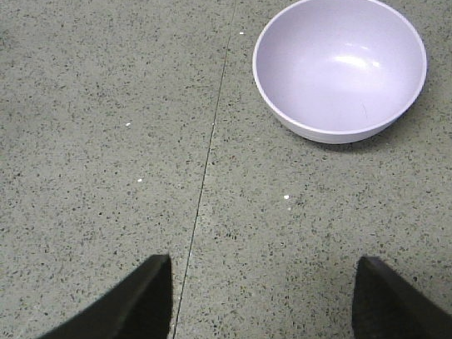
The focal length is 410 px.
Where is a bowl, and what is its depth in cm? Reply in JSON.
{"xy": [341, 60], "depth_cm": 37.8}
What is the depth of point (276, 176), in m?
0.356
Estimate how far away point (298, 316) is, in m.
0.313
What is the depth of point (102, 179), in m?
0.367
